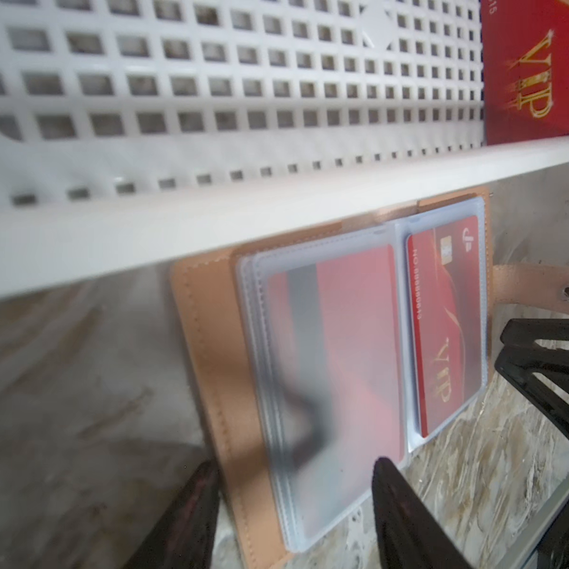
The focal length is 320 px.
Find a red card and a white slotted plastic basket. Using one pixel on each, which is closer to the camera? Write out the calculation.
Red card: pixel (444, 250), depth: about 13.5 cm
White slotted plastic basket: pixel (45, 125), depth: about 6.6 cm
Compare the depths: 6.6 < 13.5
Closer to the camera: white slotted plastic basket
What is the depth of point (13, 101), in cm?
6.3
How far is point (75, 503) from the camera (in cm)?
7.7
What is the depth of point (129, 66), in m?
0.072
